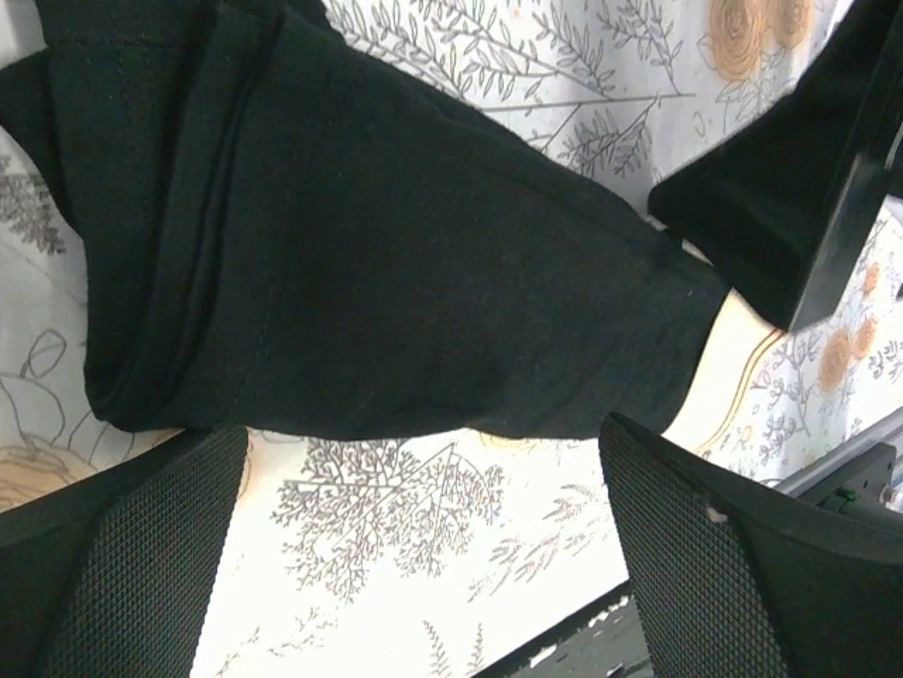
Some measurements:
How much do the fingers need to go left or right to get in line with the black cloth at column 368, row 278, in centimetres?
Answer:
left: 1.4
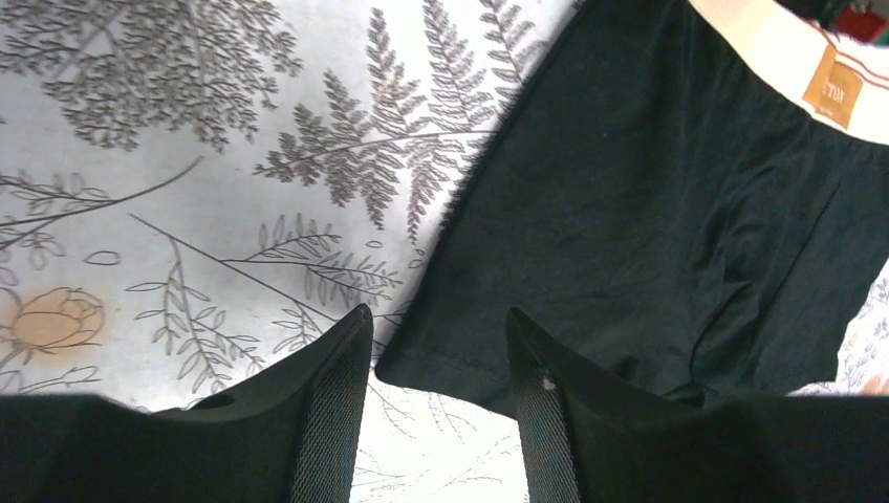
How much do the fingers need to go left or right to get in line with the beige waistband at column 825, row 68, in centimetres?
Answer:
right: 17.8
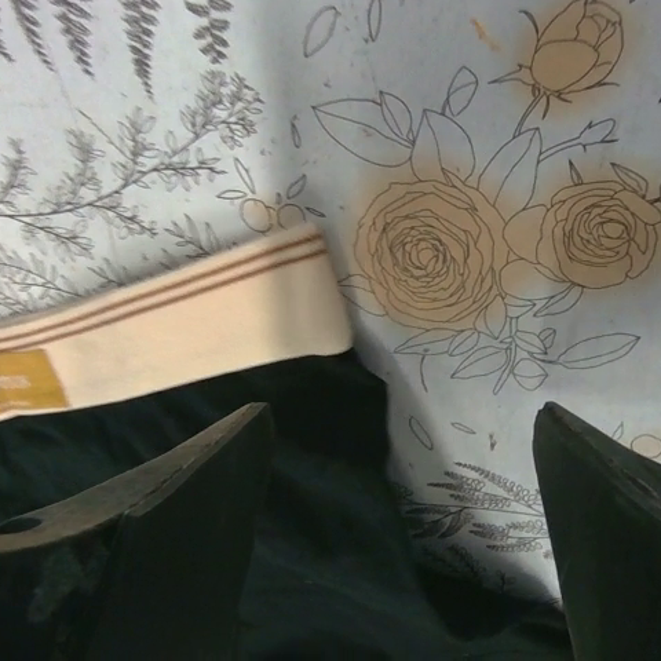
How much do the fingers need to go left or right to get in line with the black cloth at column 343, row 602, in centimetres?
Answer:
left: 2.1
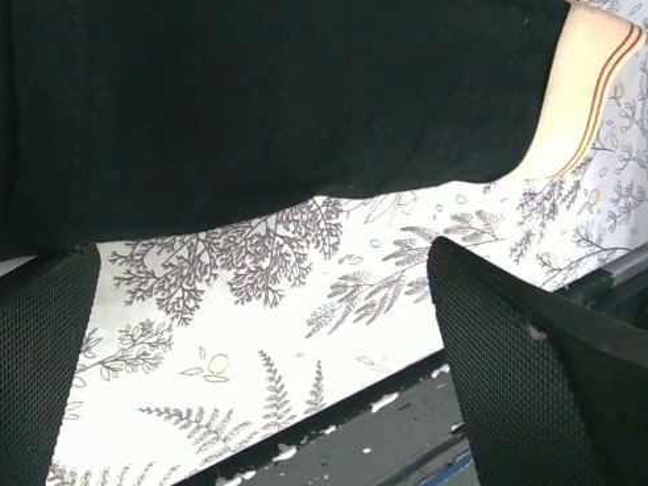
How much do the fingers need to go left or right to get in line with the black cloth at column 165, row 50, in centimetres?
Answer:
left: 2.3
